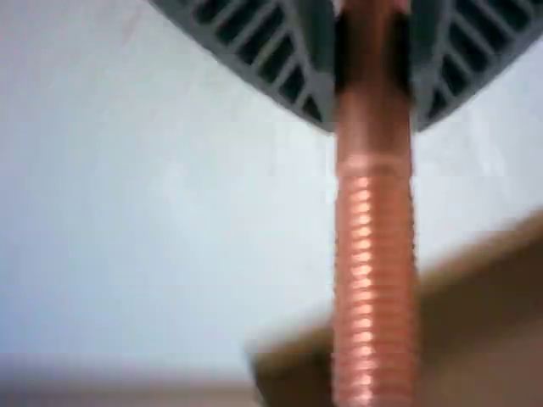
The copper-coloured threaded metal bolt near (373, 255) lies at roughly 8 cm from the camera.
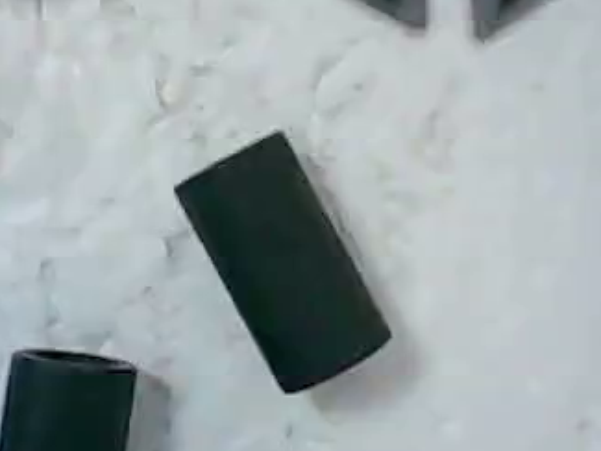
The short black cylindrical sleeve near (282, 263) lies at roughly 23 cm from the camera.
